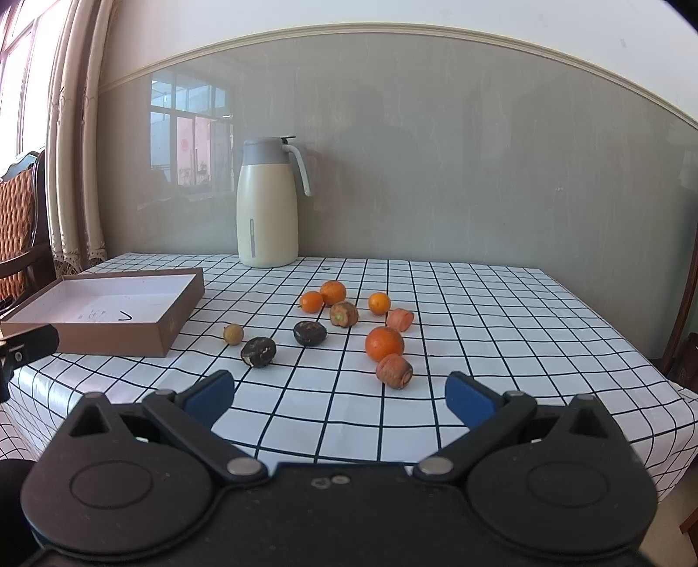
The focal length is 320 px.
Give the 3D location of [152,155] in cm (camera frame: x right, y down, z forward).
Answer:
(-52.7, -39.7, 73.8)

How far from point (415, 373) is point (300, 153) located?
483 millimetres

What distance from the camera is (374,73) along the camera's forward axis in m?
0.606

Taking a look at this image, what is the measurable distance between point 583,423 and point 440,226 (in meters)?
0.688

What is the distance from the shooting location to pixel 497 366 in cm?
33.8

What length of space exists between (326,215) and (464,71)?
0.482 metres

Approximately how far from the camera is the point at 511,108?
0.582m

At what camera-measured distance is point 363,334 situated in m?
0.417

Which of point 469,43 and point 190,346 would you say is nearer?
point 190,346

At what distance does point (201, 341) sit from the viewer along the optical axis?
1.275ft

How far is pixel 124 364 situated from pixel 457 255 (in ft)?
2.266

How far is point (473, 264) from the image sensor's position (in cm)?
71.3

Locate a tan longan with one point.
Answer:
(234,334)

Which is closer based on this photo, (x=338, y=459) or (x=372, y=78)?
(x=338, y=459)

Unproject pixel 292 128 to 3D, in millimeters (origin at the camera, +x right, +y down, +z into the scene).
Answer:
(-113, -389, 676)

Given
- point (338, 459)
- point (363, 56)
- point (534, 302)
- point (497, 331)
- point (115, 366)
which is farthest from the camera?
point (363, 56)

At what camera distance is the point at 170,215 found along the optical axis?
791mm

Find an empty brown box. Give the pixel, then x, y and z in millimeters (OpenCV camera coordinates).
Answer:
(131, 305), at (-356, 14, 473)

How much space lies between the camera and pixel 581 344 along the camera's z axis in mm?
364

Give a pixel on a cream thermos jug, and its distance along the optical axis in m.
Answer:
(267, 205), 0.629 m
